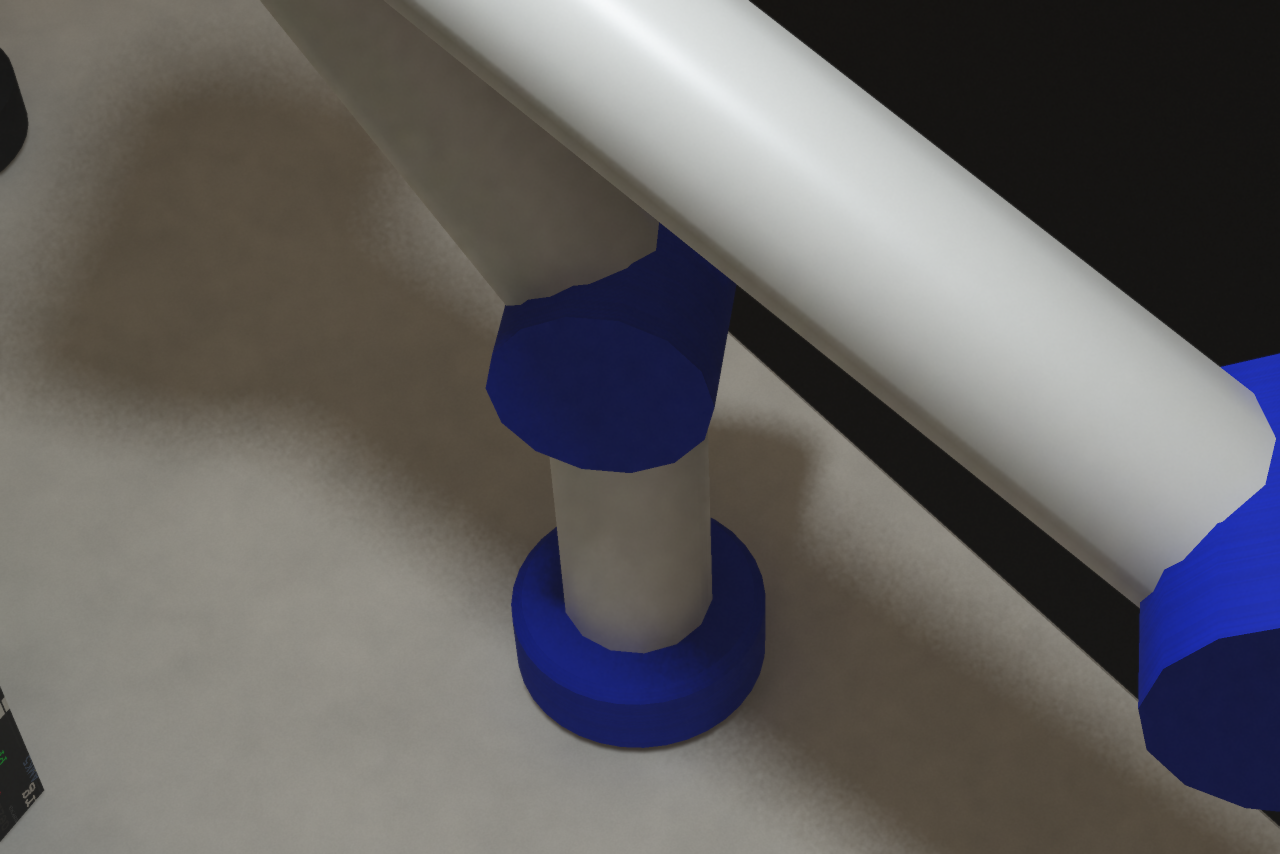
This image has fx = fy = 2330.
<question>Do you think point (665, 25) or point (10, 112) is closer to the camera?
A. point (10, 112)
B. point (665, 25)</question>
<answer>B</answer>
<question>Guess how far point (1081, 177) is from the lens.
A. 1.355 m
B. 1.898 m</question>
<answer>B</answer>
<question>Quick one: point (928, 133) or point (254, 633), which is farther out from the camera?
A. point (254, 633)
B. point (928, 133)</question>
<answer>B</answer>
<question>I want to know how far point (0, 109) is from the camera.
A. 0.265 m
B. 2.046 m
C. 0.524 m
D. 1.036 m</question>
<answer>D</answer>
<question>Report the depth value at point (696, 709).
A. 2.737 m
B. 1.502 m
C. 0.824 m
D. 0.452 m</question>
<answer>C</answer>
